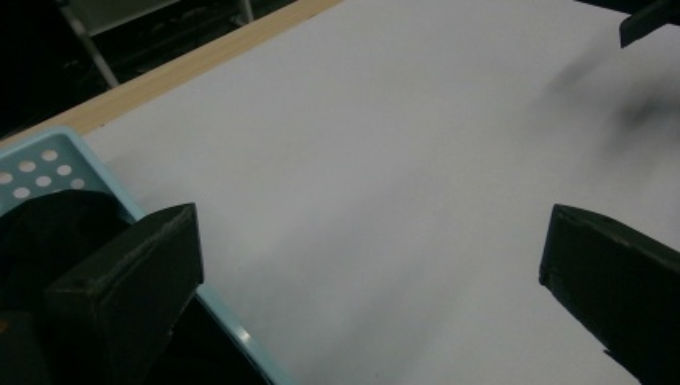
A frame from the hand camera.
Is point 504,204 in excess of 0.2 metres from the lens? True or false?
True
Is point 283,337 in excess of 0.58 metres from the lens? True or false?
False
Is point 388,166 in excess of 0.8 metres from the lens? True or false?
False
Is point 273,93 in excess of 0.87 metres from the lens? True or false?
False
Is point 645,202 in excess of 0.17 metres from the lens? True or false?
True
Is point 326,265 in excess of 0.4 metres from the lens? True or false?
False
